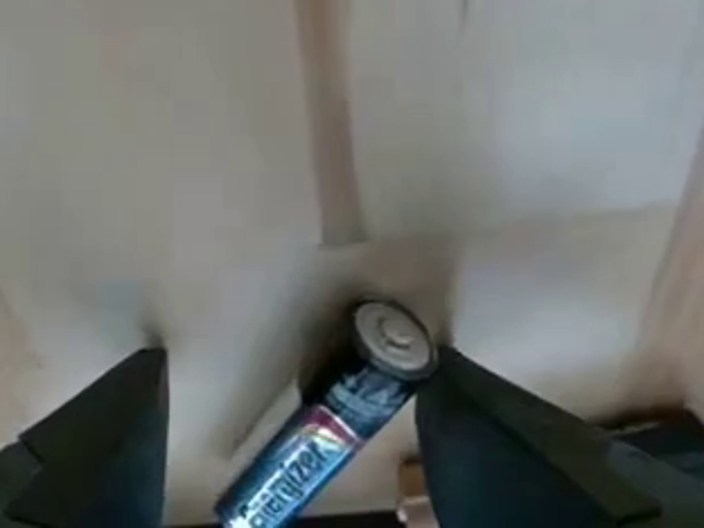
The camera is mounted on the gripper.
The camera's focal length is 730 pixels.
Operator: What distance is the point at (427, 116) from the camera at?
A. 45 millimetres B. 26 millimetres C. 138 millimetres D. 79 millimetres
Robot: D. 79 millimetres
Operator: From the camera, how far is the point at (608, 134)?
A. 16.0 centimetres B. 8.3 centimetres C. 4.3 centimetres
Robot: B. 8.3 centimetres
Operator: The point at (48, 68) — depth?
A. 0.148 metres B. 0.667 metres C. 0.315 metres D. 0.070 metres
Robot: D. 0.070 metres
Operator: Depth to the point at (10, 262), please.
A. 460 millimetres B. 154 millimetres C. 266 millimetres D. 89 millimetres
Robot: D. 89 millimetres
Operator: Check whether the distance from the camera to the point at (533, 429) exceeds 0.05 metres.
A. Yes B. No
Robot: A. Yes
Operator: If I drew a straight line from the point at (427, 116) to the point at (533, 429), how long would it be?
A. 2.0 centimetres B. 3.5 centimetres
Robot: B. 3.5 centimetres
